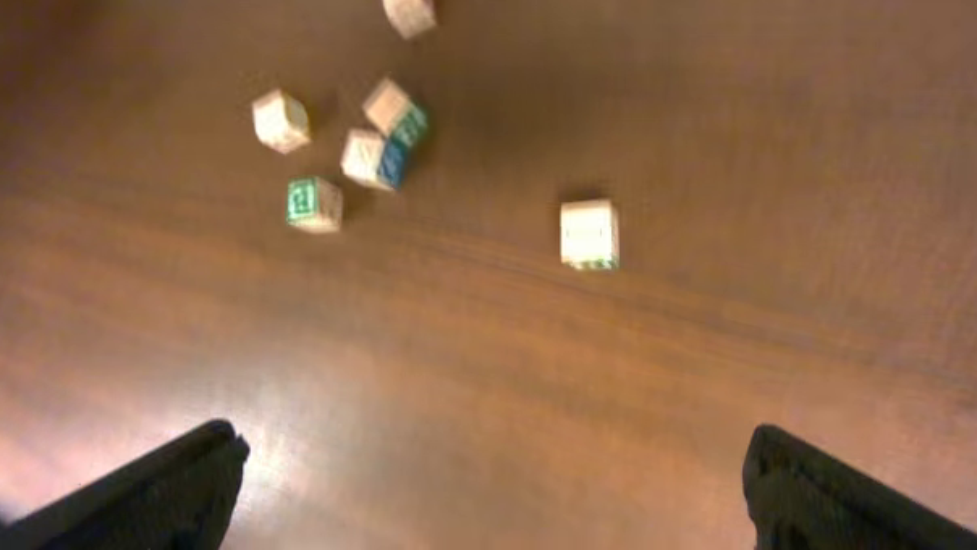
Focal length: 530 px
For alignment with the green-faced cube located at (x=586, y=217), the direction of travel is right.
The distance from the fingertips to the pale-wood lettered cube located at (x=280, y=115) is 40.1cm.
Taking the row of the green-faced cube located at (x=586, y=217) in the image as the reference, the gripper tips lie below it.
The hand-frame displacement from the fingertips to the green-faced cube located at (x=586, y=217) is 5.5cm to the right, 3.6cm down and 21.9cm forward.
